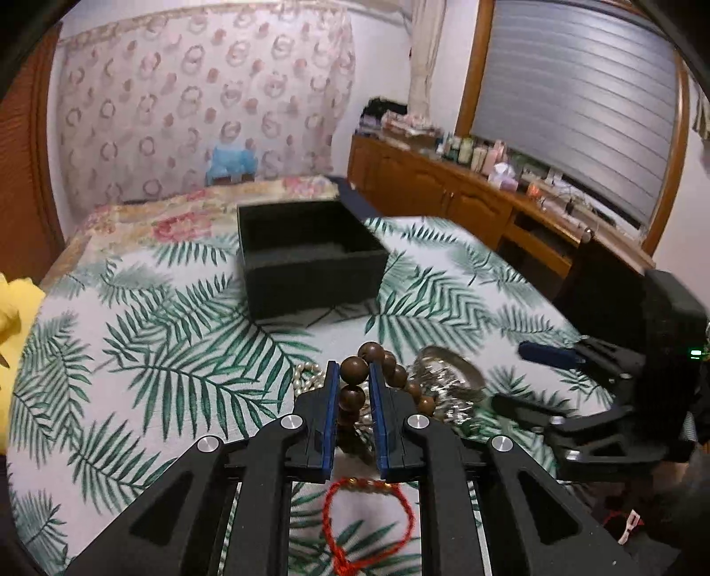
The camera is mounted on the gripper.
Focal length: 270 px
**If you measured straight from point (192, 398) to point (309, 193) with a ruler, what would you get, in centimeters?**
127.4 cm

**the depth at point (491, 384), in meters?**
0.215 m

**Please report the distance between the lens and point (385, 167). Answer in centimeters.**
175.3 cm

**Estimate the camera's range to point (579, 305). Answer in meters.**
0.568 m

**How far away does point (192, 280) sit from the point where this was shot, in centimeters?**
25.2 cm

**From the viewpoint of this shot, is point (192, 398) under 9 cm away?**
no

